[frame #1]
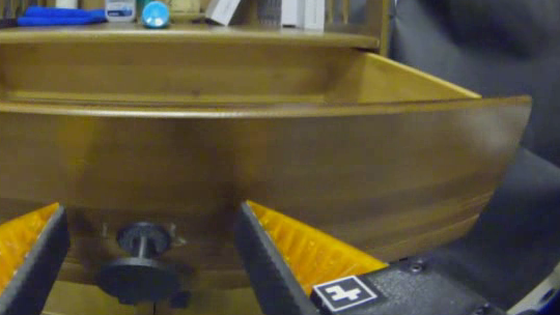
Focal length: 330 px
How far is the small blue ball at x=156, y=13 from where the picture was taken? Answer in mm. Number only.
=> 320
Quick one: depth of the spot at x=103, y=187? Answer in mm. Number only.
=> 136
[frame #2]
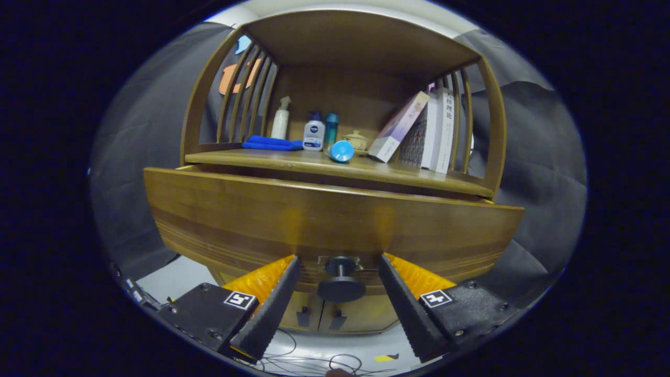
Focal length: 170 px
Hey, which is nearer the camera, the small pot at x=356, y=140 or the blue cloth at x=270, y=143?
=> blue cloth
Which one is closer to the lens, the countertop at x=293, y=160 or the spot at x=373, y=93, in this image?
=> countertop at x=293, y=160
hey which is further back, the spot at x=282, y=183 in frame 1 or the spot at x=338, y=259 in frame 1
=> spot at x=282, y=183 in frame 1
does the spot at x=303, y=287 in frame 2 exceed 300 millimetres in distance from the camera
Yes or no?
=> no
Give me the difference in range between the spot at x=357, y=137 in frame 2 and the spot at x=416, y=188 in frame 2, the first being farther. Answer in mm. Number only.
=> 236
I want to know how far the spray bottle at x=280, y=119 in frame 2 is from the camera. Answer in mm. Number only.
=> 449
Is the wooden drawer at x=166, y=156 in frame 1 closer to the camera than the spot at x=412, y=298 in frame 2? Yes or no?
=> no
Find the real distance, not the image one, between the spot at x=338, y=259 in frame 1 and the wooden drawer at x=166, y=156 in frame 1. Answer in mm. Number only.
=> 86
